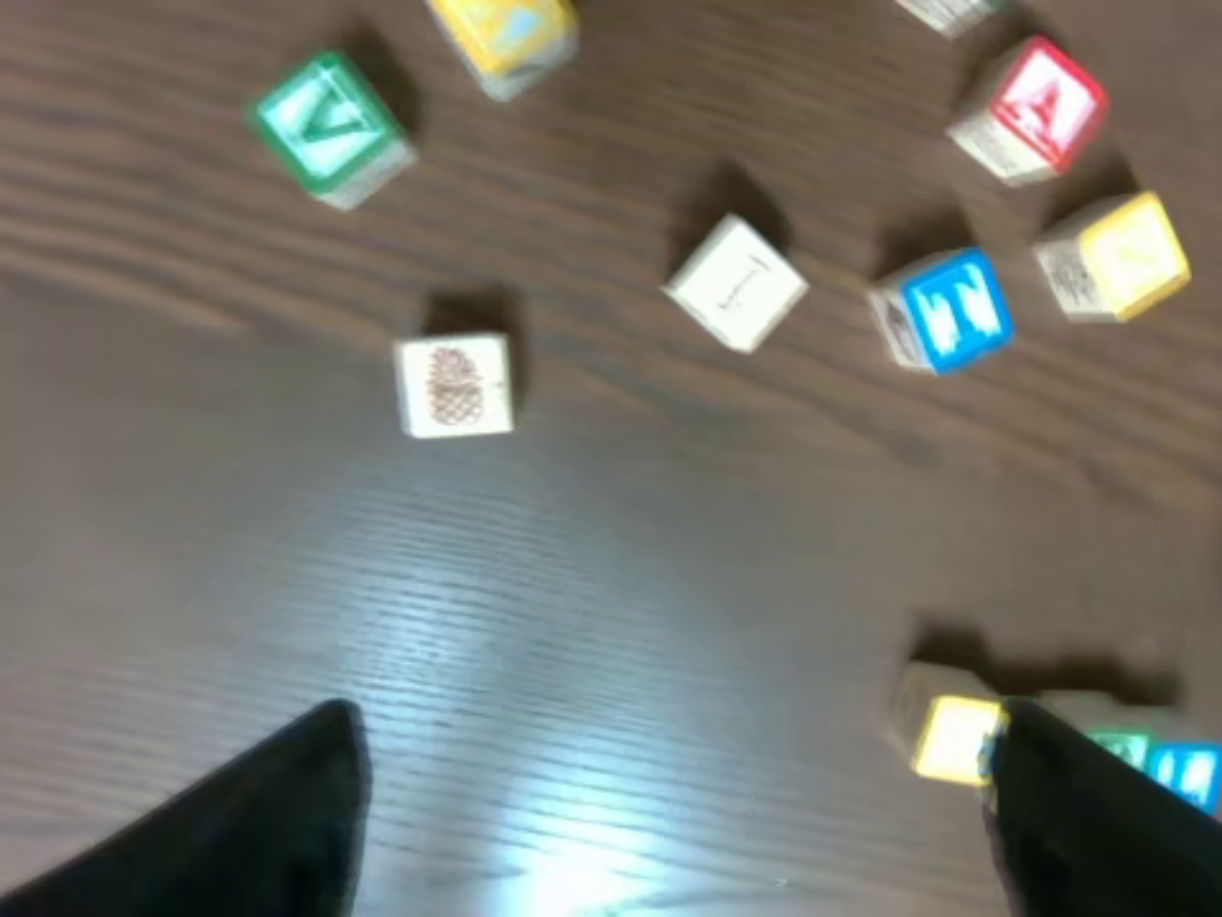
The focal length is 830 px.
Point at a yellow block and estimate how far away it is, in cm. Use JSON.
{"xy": [1136, 263], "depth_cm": 27.1}
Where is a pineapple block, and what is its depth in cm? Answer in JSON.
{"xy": [451, 368], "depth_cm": 25.0}
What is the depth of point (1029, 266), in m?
0.298
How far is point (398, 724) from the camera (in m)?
0.300
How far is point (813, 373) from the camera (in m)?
0.295
